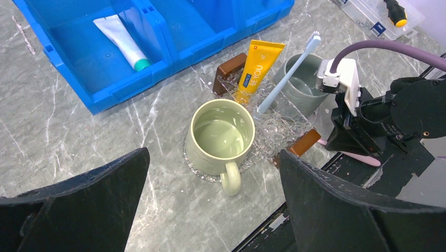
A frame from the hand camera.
The sideways correction needed to align the end effector with the yellow toothpaste near <258, 66> is 55 mm to the right.
In the pointing direction, the distance still to close between the jaws and the yellow toothpaste near <258, 66> is 191 mm.
